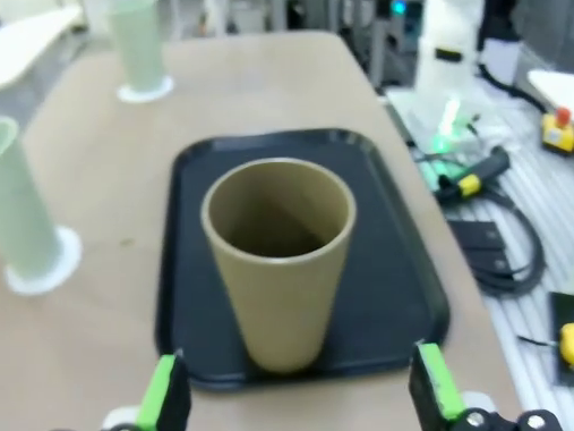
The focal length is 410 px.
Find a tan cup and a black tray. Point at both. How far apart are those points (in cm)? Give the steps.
Tan cup: pixel (277, 216), depth: about 28.4 cm
Black tray: pixel (391, 306), depth: about 36.2 cm
Difference in the image plane: about 13.4 cm
Depth difference = 36.2 - 28.4 = 7.8 cm
Total distance = sqrt(difference in the image plane^2 + depth difference^2) = sqrt(13.4^2 + 7.8^2) = 15.5 cm
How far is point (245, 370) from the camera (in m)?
0.33
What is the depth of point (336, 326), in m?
0.35
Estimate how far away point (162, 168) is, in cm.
51.9
